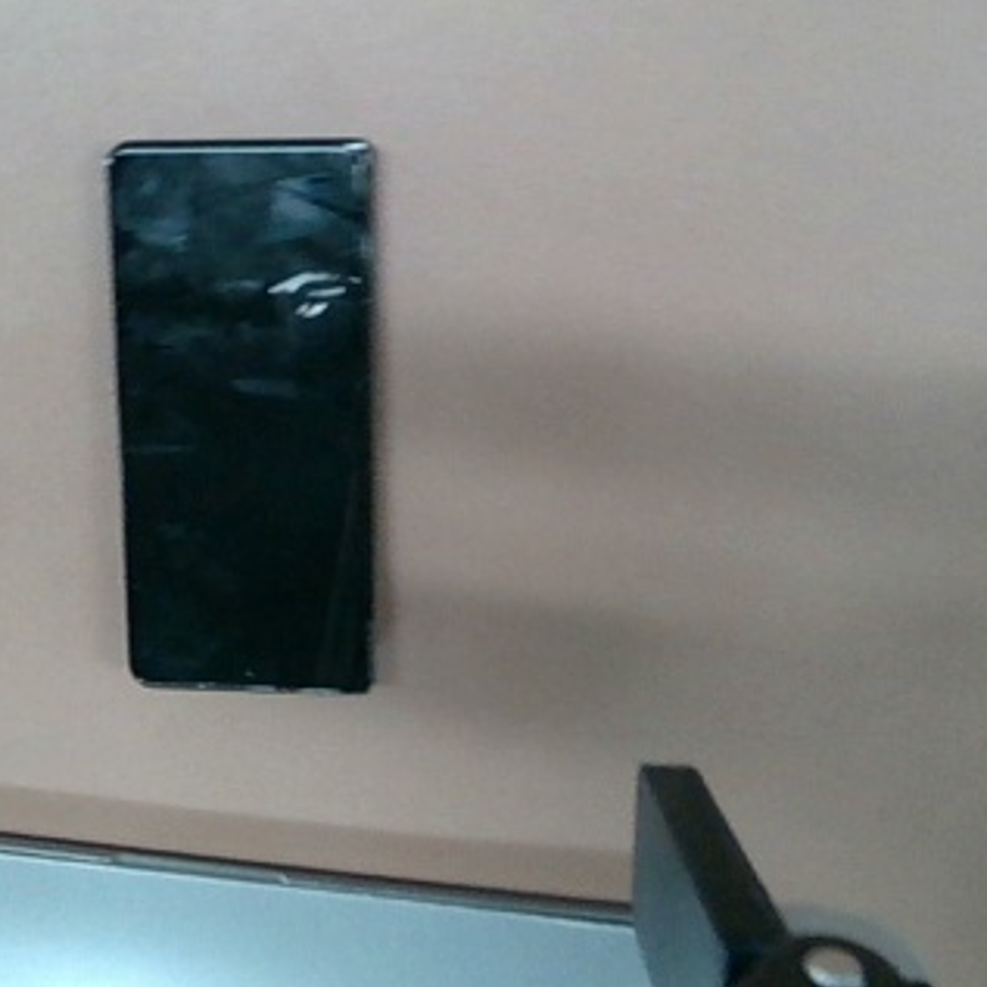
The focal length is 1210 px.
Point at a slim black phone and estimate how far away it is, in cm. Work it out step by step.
Pixel: (244, 241)
Opposite edges: (241, 144), (241, 686)
Size in pixels = 686 - 144 = 542 px
Physical size ~ 15.7 cm
Depth = focal length * physical size / size in pixels = 1210 * 15.7 / 542 = 35.0 cm
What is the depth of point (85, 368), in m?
0.34
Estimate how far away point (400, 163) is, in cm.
32.9
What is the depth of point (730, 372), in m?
0.34
